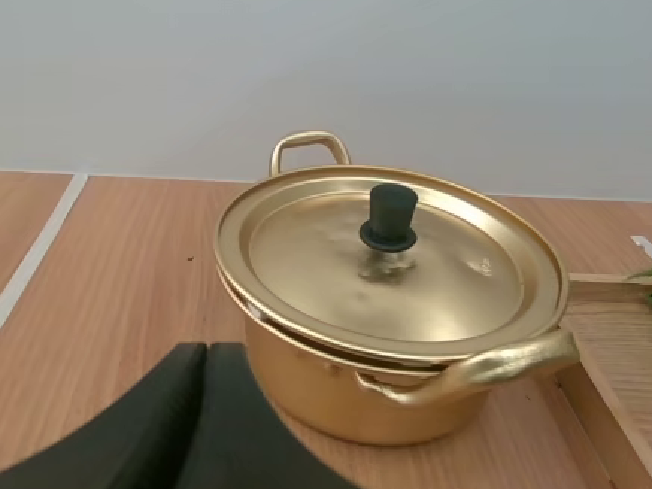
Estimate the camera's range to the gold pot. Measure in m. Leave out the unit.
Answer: 0.221
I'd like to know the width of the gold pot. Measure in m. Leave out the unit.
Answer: 0.159
